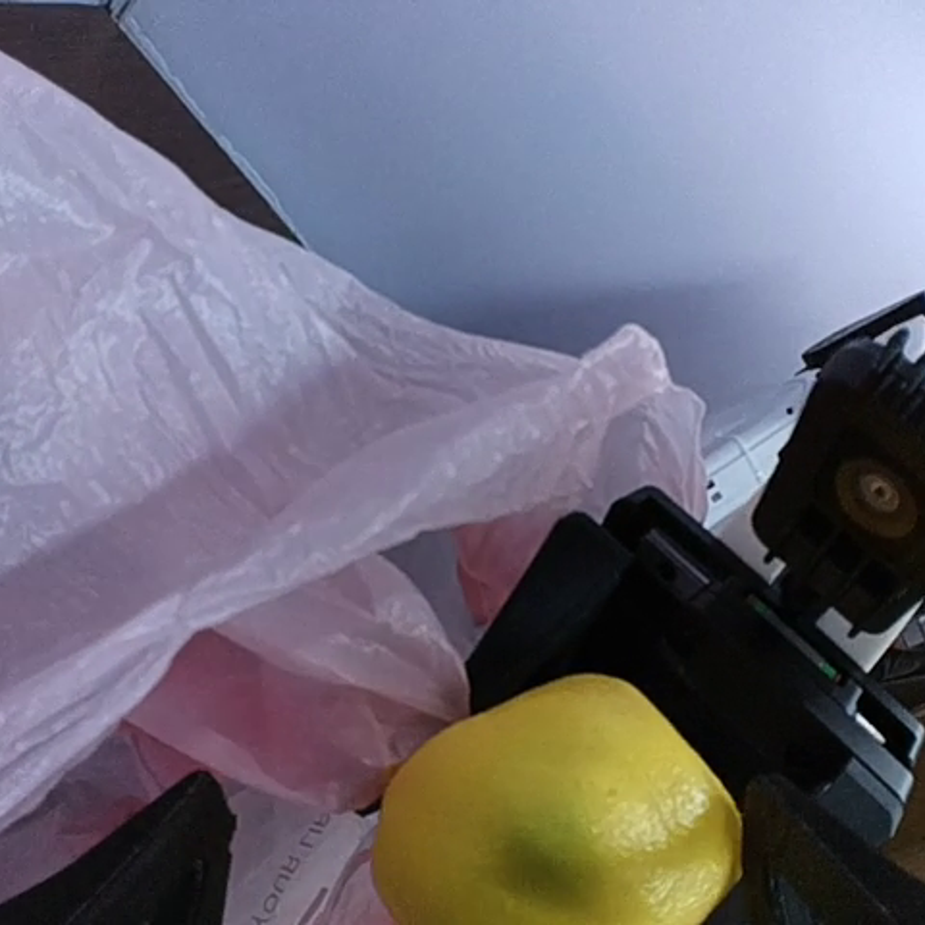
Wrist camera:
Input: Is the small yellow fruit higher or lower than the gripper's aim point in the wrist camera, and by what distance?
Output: 0.011 meters up
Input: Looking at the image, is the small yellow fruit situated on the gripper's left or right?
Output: Right
